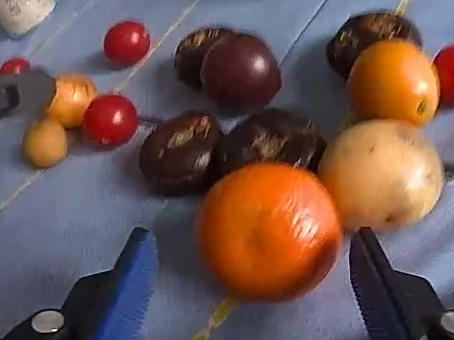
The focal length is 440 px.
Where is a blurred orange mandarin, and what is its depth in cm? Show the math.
Position in the image: (269, 232)
Opposite edges: (203, 258), (335, 206)
Apparent span = √((335 − 203)² + (258 − 206)²) = 142 px
True span ≈ 4.3 cm
Distance from the camera = focal length × true span ÷ apparent span = 440 × 4.3 ÷ 142 = 13.3 cm
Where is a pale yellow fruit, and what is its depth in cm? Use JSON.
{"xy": [382, 175], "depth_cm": 13.7}
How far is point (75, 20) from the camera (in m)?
0.40
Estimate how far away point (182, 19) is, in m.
0.31
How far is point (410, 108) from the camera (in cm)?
15.7
